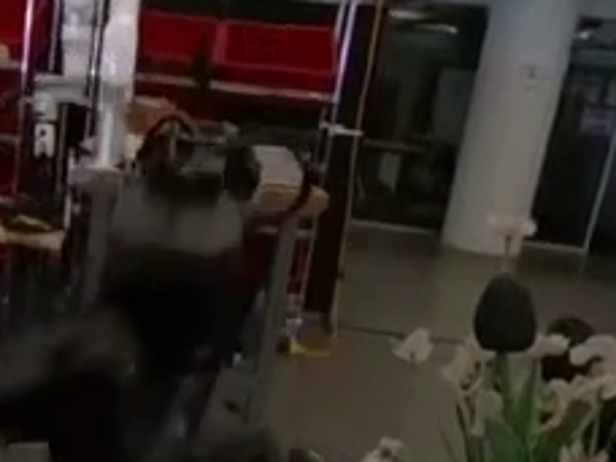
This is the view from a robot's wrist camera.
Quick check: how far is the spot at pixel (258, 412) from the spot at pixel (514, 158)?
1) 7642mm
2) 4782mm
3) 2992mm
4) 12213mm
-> 3
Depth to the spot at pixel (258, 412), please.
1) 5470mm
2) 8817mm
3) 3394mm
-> 3
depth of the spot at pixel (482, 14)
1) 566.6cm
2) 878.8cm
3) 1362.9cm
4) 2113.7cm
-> 1
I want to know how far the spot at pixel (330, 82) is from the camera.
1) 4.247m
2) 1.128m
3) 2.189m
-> 1
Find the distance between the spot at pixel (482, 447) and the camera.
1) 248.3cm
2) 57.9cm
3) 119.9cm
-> 2
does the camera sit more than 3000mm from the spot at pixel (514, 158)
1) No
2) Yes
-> 2
